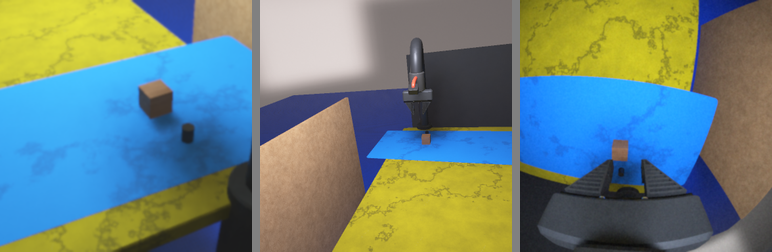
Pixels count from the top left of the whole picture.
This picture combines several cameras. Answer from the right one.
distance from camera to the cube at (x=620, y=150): 31.3 centimetres
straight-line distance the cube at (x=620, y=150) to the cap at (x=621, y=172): 9.5 centimetres
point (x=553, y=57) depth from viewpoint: 23.3 centimetres
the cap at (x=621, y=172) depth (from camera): 36.7 centimetres
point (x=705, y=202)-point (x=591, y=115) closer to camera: Point (x=591, y=115)
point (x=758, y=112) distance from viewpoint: 38.2 centimetres
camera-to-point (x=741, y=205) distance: 37.4 centimetres
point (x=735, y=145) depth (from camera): 49.8 centimetres
